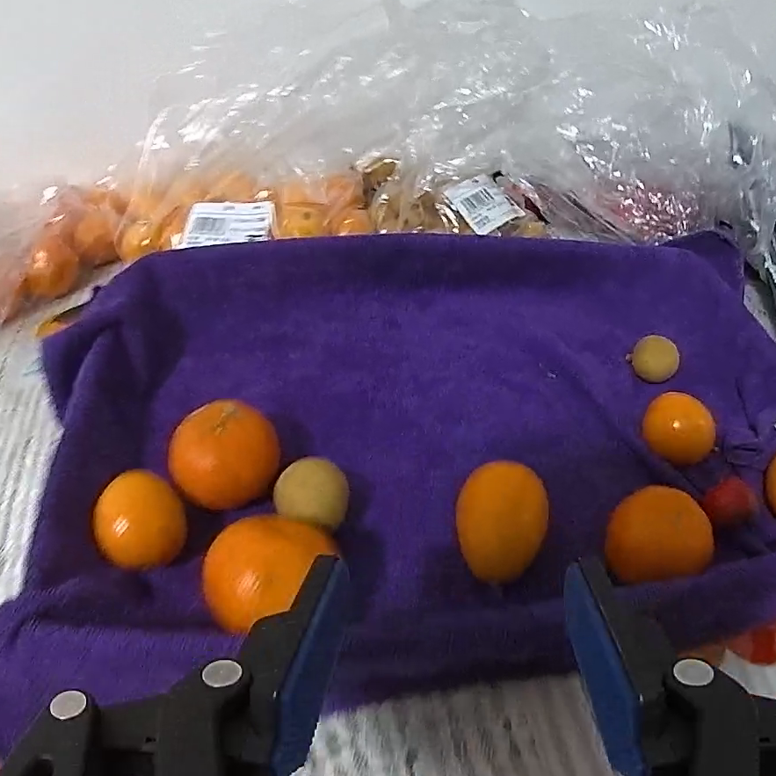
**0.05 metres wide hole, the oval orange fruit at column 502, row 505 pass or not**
Yep.

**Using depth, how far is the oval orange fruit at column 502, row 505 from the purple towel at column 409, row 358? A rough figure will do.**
0.11 metres.

